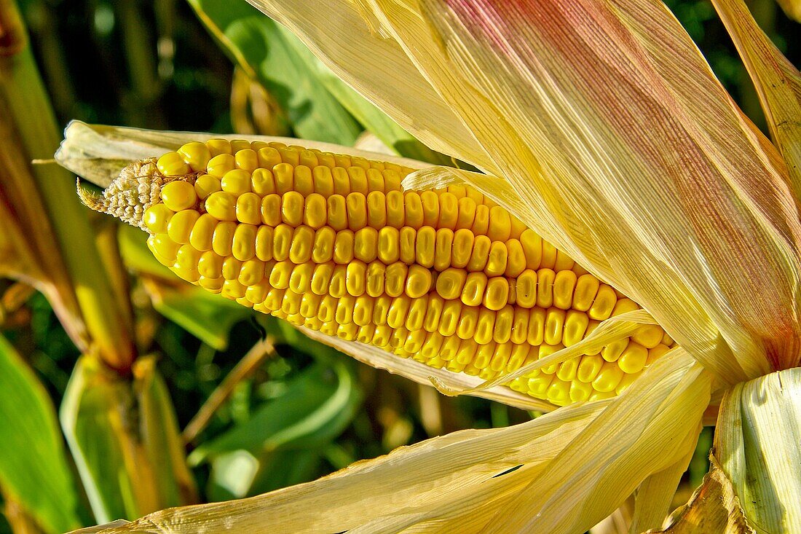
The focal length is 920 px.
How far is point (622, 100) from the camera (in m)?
0.24
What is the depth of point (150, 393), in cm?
39.1
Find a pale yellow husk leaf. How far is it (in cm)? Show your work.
Position in the image: (478, 472)
Edges: (108, 530), (699, 419)
Size in pixels = √((699 − 108)² + (530 − 419)²) = 601 px
Real size ≈ 17.3 cm
Depth = focal length × real size / size in pixels = 920 × 17.3 / 601 = 26.5 cm
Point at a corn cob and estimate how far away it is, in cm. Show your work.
Position in the image: (377, 263)
Edges: (85, 194), (657, 355)
Size in pixels = √((657 − 85)² + (355 − 194)²) = 594 px
Real size ≈ 17.6 cm
Depth = focal length × real size / size in pixels = 920 × 17.6 / 594 = 27.3 cm
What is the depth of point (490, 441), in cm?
26.6
